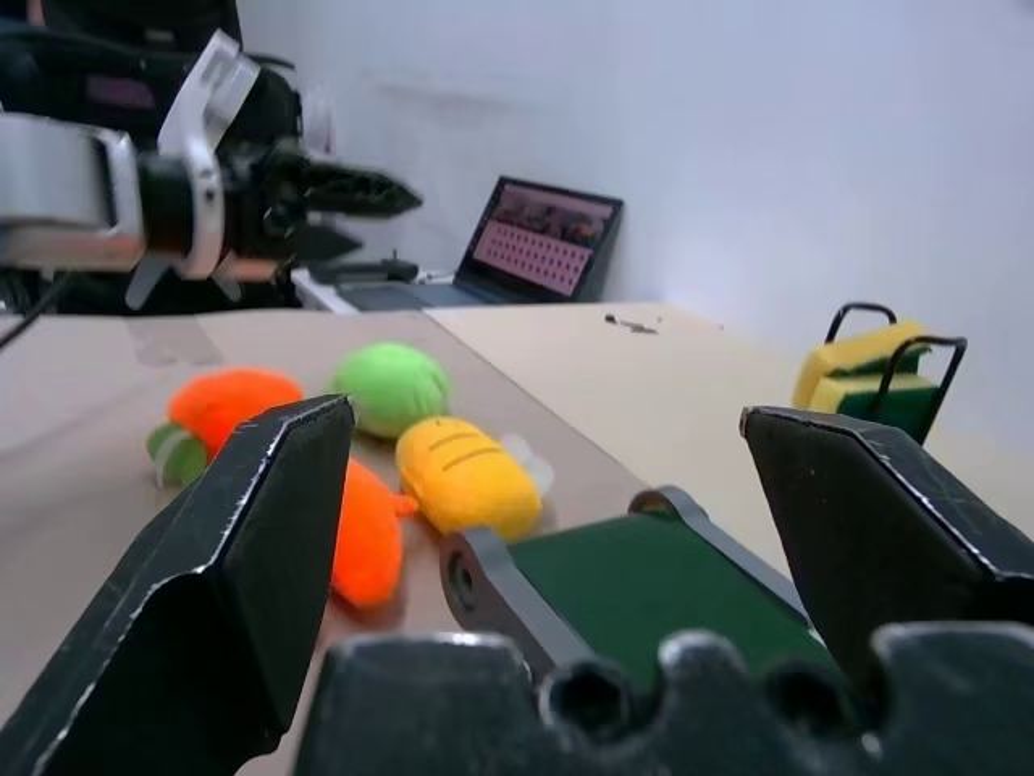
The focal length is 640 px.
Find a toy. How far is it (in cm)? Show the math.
Position in the image: (218, 411)
Edge pixels: (153, 459), (270, 371)
Apparent span = √((270 − 153)² + (459 − 371)²) = 146 px
Physical span ≈ 8.1 cm
Depth = focal length × physical span / apparent span = 640 × 8.1 / 146 = 35.5 cm
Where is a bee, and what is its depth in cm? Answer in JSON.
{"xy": [464, 474], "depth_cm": 34.6}
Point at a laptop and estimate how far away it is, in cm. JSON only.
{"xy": [537, 240], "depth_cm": 109.5}
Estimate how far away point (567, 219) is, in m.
1.038
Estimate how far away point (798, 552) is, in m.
0.088
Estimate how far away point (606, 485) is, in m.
0.456
